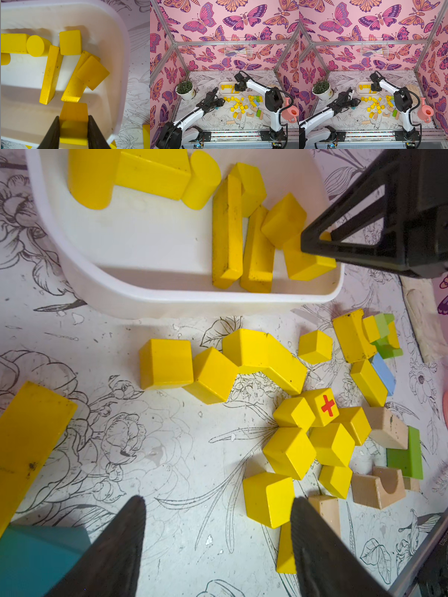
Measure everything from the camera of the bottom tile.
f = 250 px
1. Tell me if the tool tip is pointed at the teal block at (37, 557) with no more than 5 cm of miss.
no
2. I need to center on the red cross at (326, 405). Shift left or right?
right
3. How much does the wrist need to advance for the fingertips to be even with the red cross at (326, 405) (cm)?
14.4 cm
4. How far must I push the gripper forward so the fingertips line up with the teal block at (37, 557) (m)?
0.010 m
